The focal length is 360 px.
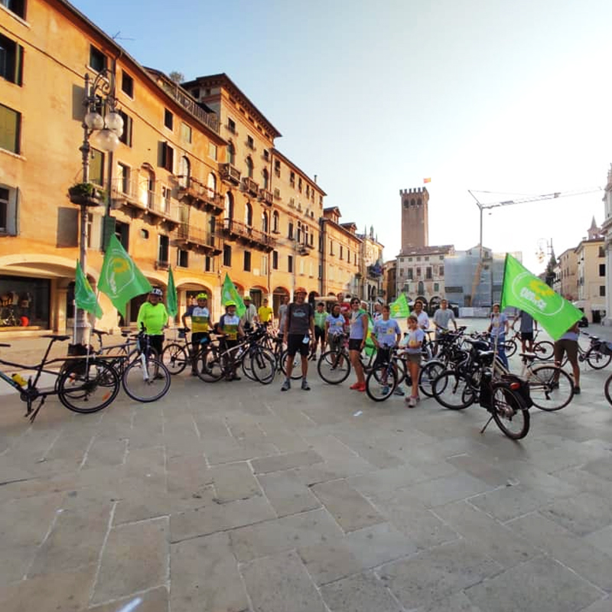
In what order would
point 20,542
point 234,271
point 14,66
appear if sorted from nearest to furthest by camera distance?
point 20,542
point 14,66
point 234,271

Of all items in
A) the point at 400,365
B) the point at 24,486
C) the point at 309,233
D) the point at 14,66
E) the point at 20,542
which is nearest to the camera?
the point at 20,542

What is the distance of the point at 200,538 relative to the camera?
2455 mm

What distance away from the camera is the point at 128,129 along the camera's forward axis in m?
18.6

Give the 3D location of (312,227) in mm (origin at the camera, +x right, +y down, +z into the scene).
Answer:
(729, -8795, 40906)

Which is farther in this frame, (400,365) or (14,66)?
(14,66)

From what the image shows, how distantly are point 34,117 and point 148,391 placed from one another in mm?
14822

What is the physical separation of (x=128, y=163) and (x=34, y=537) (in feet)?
64.3

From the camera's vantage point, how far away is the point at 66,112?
15734 millimetres

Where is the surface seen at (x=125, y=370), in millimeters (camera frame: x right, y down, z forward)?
(-2894, 1039, 5859)

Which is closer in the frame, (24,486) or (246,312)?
(24,486)

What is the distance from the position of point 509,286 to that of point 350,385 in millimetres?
3466

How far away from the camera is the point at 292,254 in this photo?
36.3 m

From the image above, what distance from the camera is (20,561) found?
221 centimetres

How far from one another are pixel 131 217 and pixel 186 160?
255 inches

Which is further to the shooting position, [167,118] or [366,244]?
[366,244]

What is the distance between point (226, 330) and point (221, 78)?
24244 millimetres

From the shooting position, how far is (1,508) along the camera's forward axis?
2.78 m

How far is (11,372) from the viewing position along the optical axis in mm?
6332

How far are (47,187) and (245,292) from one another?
50.2 feet

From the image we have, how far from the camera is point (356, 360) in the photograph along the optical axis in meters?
6.71

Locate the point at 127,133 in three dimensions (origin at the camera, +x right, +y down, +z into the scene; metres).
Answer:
(-9.11, -8.79, 18.59)

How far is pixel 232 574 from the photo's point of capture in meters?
2.13
